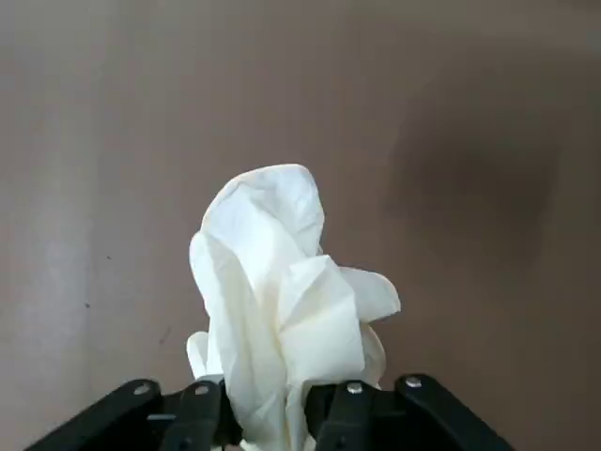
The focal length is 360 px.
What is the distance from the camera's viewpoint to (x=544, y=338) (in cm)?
37.0

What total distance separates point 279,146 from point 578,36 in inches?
11.79

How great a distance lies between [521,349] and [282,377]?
1.173 feet

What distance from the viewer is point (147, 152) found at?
35.6cm

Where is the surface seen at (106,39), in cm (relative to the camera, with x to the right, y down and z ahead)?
(-18.7, -17.9, 34.5)

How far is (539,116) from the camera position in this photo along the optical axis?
0.347 m

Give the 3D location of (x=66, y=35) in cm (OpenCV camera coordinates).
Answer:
(-22.5, -18.4, 34.5)

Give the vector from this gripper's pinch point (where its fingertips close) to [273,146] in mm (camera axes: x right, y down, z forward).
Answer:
(-19, -133, 198)

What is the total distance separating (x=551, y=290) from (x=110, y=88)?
48.2 centimetres

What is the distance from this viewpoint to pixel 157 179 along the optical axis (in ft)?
1.176

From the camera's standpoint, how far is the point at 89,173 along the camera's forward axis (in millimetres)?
359

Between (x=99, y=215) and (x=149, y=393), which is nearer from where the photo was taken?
(x=149, y=393)

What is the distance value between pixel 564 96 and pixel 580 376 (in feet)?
0.931

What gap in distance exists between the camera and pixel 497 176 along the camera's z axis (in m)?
0.354

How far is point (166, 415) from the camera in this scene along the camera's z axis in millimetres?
96

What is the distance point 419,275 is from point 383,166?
115mm

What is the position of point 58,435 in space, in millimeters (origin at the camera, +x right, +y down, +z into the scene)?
(-60, 51, 89)

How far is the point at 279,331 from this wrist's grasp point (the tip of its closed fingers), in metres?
0.044

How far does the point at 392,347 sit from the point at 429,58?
0.287 meters

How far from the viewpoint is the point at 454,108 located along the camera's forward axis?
13.69 inches

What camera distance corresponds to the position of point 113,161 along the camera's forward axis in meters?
0.357

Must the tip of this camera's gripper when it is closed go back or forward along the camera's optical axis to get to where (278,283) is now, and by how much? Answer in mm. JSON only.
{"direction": "back", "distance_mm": 38}

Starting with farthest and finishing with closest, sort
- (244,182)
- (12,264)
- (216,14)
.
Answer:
(12,264), (216,14), (244,182)

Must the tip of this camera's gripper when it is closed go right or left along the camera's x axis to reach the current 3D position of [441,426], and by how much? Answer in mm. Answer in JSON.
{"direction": "right", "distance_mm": 43}

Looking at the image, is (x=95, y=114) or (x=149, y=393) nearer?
(x=149, y=393)

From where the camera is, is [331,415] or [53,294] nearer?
[331,415]

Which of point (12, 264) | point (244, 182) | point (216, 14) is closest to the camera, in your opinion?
point (244, 182)
